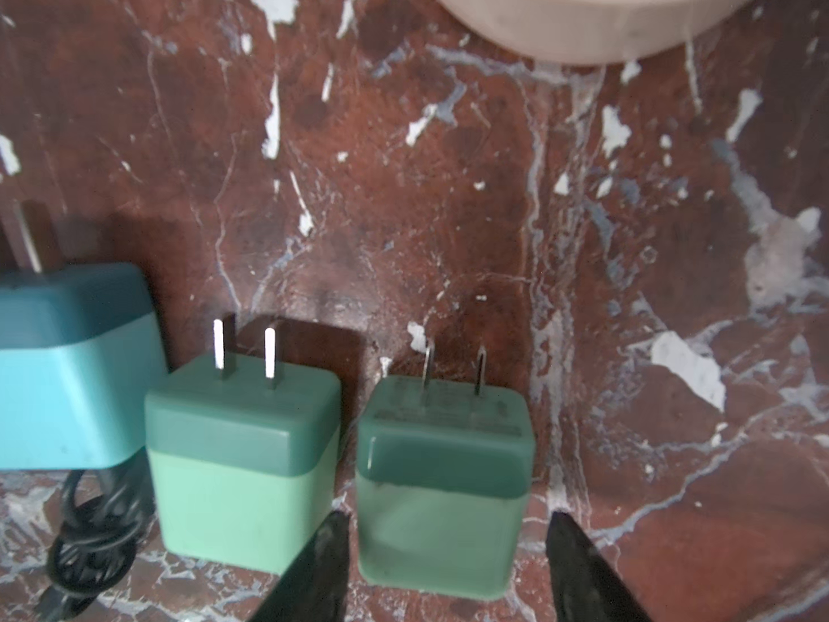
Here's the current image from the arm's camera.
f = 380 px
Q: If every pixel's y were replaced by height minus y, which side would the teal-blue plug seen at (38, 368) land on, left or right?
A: left
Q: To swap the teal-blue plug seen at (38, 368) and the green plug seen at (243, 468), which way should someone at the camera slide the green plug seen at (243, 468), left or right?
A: left
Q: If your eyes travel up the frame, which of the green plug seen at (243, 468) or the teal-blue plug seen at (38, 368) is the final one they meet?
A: the teal-blue plug
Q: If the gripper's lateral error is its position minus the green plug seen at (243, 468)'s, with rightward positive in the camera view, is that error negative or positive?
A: positive
